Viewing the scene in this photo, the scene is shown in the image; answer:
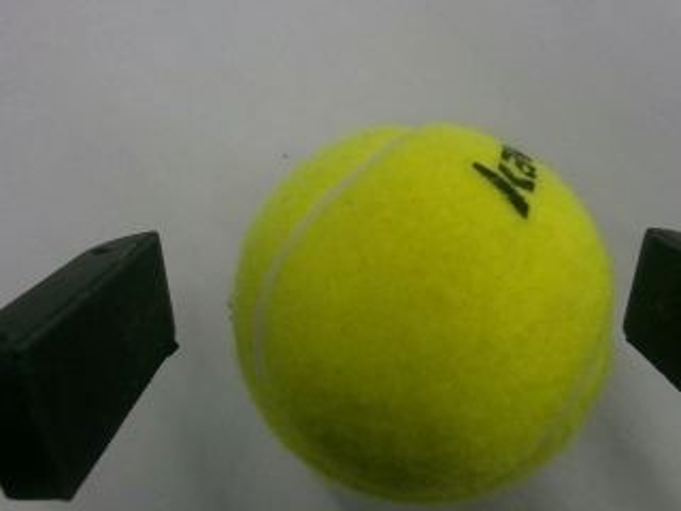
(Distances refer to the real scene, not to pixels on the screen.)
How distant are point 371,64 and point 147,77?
0.065 m

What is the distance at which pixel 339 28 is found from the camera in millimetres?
132

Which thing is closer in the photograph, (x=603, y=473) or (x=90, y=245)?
(x=603, y=473)

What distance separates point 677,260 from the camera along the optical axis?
0.072 meters

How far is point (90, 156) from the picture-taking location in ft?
0.441

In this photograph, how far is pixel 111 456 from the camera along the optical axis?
123 mm

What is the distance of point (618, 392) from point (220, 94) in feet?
0.435

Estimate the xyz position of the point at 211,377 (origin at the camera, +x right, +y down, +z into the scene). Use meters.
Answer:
(-0.033, 0.032, 0.123)

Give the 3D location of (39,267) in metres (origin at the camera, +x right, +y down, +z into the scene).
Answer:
(-0.083, 0.003, 0.131)

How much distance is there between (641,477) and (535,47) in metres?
0.115

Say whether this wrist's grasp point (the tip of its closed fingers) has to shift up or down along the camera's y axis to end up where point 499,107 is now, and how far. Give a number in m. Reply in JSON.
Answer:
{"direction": "up", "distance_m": 0.047}

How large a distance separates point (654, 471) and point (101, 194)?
161 millimetres

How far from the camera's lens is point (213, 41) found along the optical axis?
0.135 metres

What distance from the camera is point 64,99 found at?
138 millimetres

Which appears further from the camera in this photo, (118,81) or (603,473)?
(118,81)

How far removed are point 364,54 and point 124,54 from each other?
70 millimetres

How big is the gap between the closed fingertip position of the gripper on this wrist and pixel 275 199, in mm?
37

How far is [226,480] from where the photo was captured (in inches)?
4.69

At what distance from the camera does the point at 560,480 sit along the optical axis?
0.110 metres

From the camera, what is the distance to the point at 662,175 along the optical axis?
116mm

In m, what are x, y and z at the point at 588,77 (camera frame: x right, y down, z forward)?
(0.068, -0.048, 0.122)

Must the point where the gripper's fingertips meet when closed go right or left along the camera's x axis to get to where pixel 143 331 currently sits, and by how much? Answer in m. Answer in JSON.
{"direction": "left", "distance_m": 0.049}

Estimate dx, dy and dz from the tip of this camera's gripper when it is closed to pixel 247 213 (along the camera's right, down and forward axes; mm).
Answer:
(-40, -18, 16)
